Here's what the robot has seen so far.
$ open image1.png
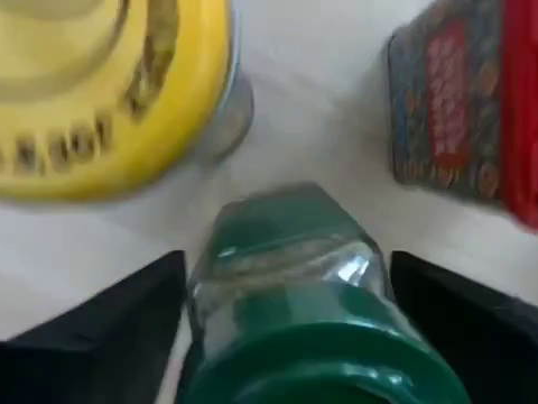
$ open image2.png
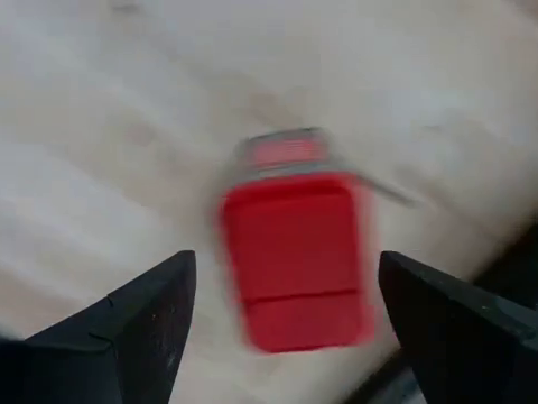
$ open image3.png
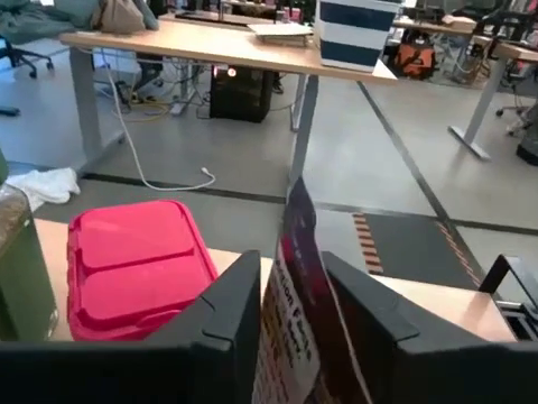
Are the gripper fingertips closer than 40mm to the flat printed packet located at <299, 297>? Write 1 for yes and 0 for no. 1
